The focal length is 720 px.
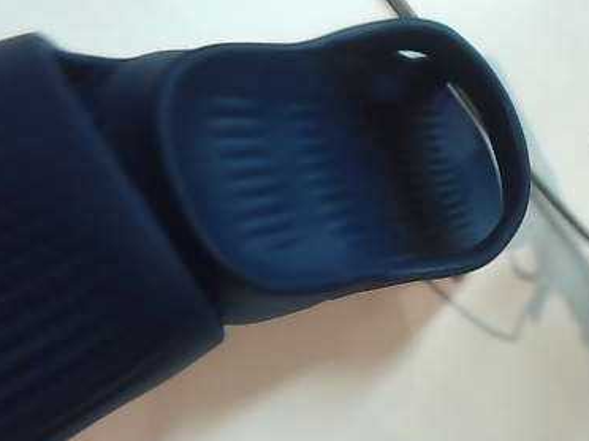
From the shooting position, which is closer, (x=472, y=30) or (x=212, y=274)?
(x=212, y=274)

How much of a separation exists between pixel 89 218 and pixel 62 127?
2.4cm

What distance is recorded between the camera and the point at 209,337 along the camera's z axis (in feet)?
0.649

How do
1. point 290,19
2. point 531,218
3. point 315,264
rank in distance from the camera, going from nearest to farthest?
point 315,264 < point 290,19 < point 531,218

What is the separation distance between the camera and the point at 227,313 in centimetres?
22.4

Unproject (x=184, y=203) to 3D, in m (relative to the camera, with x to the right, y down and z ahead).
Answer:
(-0.029, -0.004, 0.198)

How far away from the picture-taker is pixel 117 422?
0.247m

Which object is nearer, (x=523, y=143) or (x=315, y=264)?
(x=315, y=264)

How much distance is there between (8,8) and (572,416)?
1.235ft

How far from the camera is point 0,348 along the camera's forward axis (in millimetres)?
166

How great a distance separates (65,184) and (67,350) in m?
0.039

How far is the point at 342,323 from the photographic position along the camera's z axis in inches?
12.99

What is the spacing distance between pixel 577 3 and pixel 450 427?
0.452 metres

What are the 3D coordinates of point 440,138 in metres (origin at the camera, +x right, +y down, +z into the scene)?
(0.074, -0.042, 0.363)

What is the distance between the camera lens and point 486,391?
0.386m

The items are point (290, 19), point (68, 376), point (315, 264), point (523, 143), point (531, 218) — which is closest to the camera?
point (68, 376)

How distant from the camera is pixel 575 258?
50.3cm

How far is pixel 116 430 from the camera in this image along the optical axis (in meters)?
0.246

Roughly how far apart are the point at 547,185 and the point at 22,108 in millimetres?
402

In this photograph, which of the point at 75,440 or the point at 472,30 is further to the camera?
the point at 472,30

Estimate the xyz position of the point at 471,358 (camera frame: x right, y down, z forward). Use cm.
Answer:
(9.7, 7.6, 38.6)

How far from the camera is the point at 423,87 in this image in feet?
1.194

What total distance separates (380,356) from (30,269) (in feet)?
0.667
